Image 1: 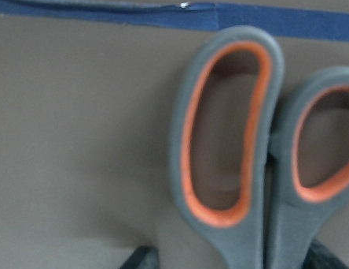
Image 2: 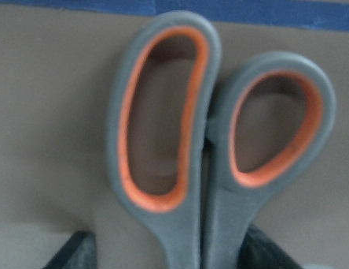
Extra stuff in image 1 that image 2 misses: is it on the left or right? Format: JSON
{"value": "left"}
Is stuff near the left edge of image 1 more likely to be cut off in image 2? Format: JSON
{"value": "yes"}
